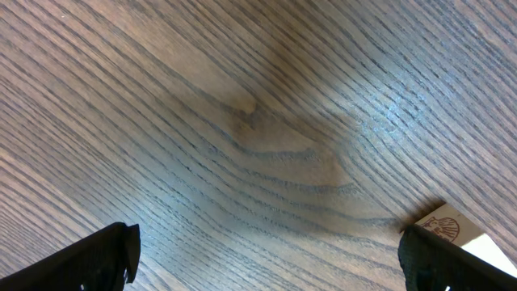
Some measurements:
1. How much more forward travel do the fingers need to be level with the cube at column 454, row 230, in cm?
Approximately 2.8 centimeters
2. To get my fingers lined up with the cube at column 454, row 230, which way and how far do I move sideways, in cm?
9.8 centimeters to the right
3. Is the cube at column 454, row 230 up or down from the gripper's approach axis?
Down
